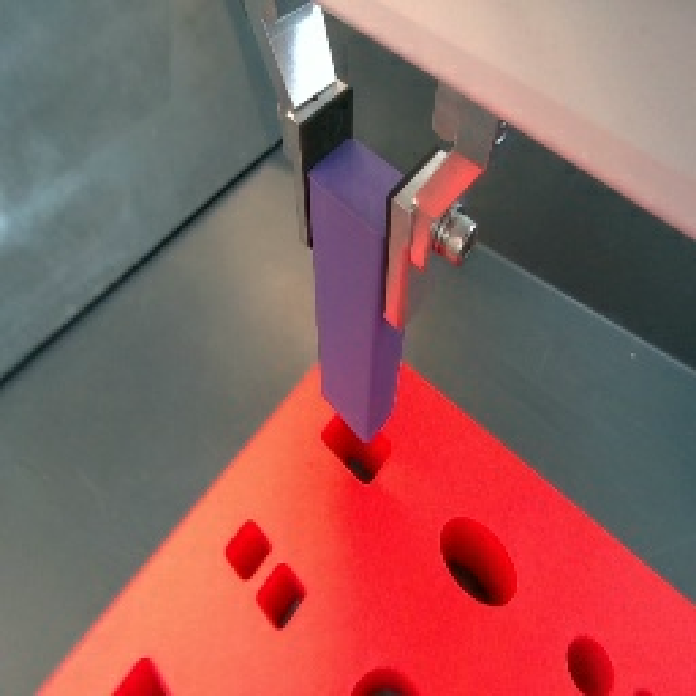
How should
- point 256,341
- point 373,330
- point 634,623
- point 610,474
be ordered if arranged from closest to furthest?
point 373,330
point 634,623
point 610,474
point 256,341

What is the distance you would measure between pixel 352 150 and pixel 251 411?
7.90 inches

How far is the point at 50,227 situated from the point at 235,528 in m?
0.28

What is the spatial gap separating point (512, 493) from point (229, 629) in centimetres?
14.5

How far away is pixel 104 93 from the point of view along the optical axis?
38.8 cm

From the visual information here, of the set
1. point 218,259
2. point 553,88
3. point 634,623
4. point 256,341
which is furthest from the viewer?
point 218,259

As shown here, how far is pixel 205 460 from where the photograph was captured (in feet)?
0.96

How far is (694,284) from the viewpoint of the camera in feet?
0.90

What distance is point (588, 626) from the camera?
18.2cm

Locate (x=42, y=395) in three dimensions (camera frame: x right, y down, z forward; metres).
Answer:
(-0.234, 0.028, 0.329)

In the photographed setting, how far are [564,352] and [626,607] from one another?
0.16m

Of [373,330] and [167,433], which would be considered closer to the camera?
[373,330]

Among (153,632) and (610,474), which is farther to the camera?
(610,474)

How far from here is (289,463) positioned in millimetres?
231

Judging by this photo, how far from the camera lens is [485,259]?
36.1 centimetres

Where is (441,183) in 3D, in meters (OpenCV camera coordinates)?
(0.027, -0.032, 0.110)

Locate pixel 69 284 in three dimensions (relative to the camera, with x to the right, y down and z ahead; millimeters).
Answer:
(-233, -41, 362)

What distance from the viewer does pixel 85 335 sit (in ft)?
1.17

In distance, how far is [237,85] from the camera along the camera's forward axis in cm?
44.9

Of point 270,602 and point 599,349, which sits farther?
point 599,349

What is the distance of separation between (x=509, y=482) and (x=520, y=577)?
0.117ft

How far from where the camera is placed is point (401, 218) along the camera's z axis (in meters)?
0.11

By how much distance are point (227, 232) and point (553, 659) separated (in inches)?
13.85
